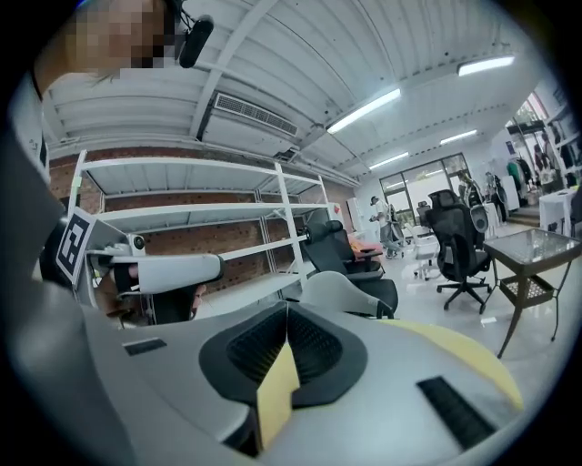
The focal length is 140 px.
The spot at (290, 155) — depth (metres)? The depth is 2.3 m.
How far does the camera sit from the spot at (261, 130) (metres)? Somewhere near 1.5 m.
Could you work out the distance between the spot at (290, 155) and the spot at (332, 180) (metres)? It comes to 1.9 m.
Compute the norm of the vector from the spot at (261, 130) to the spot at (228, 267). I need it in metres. They're about 1.8 m apart.
